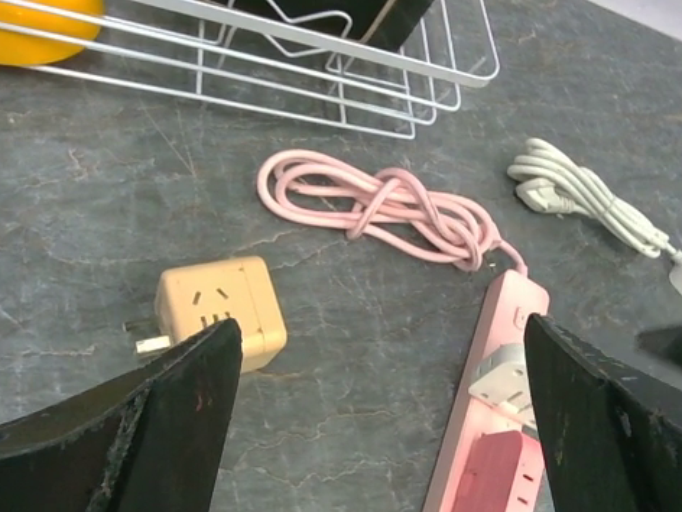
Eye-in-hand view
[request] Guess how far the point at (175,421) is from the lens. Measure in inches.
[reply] 4.2 in
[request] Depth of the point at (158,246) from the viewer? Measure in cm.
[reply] 37.0 cm
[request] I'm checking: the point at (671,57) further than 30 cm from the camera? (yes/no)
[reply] yes
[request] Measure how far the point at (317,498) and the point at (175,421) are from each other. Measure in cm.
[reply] 25.9 cm
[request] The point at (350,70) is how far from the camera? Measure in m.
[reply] 0.487 m
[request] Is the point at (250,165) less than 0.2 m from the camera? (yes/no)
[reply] no
